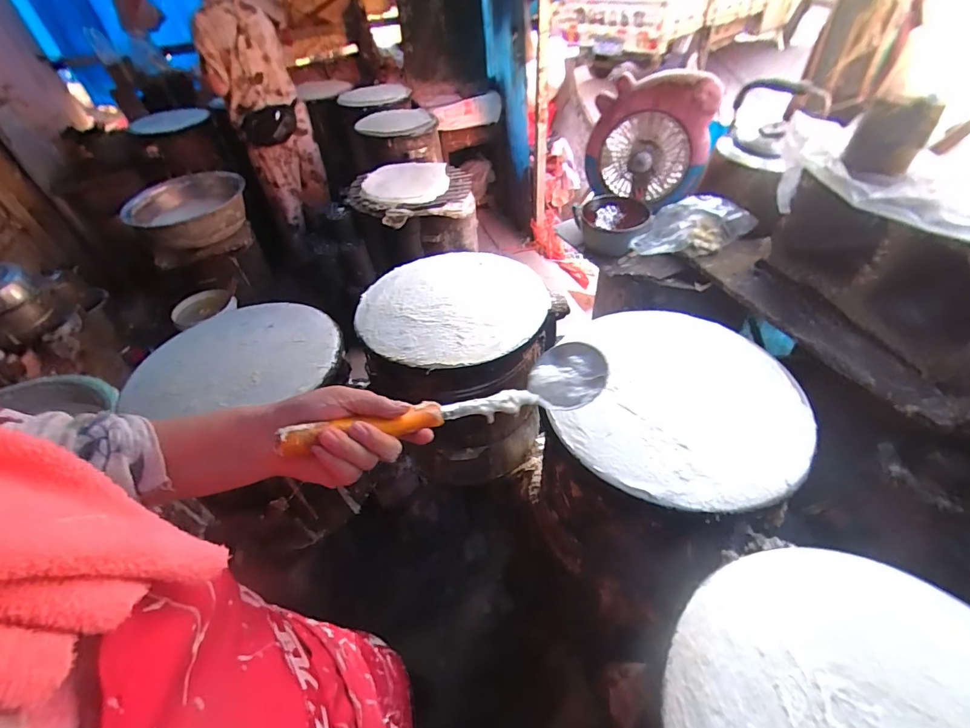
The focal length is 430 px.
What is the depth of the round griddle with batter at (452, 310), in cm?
87.9
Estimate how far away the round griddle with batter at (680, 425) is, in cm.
66.1
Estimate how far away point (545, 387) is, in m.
0.414
